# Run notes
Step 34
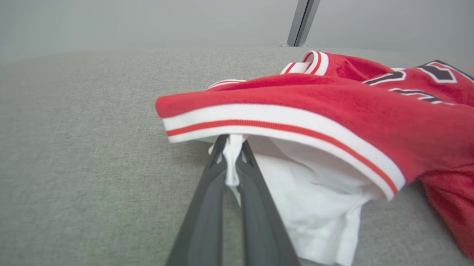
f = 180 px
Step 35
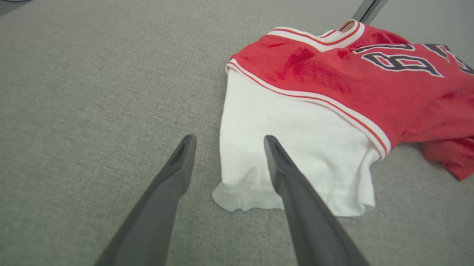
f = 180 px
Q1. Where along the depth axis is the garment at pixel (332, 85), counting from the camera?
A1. 0.163 meters.

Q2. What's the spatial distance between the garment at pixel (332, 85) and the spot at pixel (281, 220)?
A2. 0.125 meters.

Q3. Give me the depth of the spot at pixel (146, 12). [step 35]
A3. 0.218 meters.

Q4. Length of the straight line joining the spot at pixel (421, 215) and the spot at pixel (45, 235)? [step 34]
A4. 0.246 meters.

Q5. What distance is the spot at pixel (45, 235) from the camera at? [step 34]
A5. 0.102 meters.

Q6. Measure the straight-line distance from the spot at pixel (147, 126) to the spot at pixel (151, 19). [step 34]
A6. 0.474 meters.

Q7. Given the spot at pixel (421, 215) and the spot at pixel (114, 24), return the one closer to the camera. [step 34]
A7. The spot at pixel (421, 215).

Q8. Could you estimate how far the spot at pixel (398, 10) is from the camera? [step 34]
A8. 0.528 meters.

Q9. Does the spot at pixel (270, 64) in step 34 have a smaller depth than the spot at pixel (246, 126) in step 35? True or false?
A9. False.

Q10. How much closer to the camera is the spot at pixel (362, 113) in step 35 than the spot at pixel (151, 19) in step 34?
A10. 0.343 meters.

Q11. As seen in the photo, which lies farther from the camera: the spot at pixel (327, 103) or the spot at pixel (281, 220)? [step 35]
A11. The spot at pixel (327, 103).

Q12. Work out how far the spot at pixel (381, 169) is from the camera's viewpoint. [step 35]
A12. 0.152 meters.

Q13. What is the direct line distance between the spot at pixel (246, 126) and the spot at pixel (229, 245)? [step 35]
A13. 0.080 meters.

